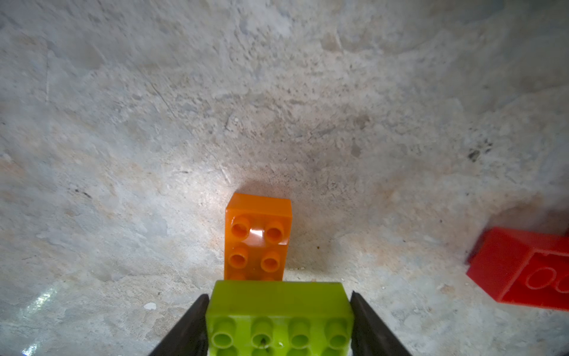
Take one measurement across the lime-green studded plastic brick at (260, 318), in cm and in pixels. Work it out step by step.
Actual span ≈ 5.8 cm
Edges: (206, 318), (353, 318)
Span in the image = 353 - 206 = 147 px
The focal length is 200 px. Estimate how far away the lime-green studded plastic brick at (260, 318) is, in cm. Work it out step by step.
Depth = focal length × actual span / span in the image = 200 × 5.8 / 147 = 7.9 cm
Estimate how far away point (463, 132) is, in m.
0.102
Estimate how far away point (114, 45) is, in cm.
9.3
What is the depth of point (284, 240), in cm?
9.8
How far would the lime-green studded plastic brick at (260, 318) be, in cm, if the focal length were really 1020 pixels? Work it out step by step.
Depth = focal length × actual span / span in the image = 1020 × 5.8 / 147 = 40.2 cm
